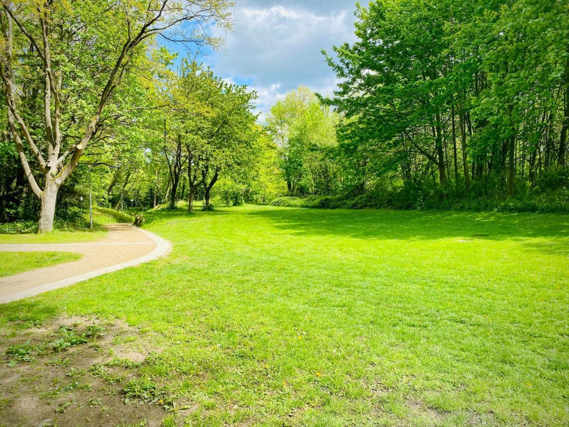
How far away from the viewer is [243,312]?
5188mm

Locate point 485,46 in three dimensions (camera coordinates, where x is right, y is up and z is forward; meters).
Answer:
(10.85, 8.98, 14.45)

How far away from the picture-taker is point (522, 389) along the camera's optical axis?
304cm

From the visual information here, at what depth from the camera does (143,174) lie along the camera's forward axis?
43.6 meters

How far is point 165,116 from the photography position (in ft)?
65.3

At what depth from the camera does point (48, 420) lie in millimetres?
2717

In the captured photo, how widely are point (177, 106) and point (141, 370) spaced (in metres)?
18.7

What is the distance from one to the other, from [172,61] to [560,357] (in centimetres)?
2827

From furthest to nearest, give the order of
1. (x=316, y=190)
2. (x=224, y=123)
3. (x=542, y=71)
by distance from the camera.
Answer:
1. (x=316, y=190)
2. (x=224, y=123)
3. (x=542, y=71)

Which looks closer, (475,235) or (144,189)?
(475,235)

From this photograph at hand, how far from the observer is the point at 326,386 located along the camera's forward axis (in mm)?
3230

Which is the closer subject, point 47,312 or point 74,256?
point 47,312

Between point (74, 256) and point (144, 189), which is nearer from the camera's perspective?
point (74, 256)

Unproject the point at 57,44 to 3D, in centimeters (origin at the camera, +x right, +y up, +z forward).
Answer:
(-1298, 965, 1530)

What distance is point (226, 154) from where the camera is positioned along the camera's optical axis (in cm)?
2662

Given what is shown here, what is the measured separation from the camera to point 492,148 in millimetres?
17922

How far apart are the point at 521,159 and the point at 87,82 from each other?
28.5 m

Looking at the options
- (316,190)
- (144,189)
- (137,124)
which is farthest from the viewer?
(144,189)

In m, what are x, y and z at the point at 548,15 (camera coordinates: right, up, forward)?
(10.29, 7.70, 10.43)

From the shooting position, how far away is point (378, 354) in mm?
3797

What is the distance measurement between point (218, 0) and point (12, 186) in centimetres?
1724

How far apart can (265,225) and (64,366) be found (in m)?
15.2

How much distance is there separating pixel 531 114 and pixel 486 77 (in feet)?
17.2
